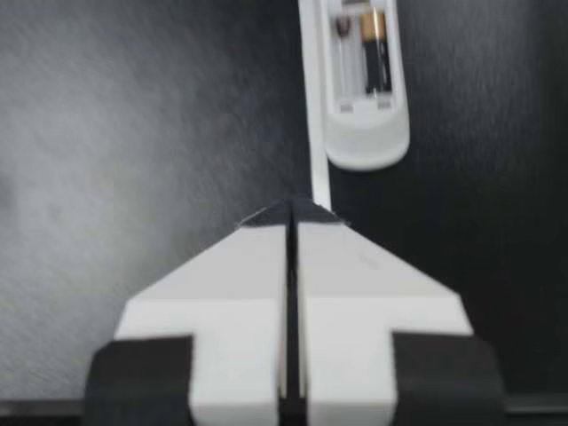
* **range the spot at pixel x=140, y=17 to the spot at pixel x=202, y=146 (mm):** 93
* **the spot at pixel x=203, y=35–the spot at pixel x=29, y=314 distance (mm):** 192
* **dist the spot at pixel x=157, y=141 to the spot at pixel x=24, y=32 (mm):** 113
